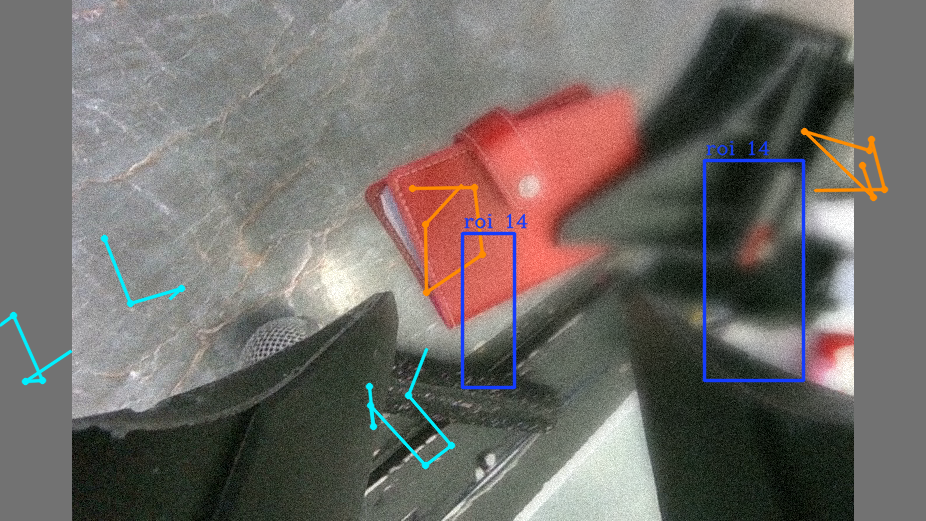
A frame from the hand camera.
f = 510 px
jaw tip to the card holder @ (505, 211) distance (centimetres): 7.2
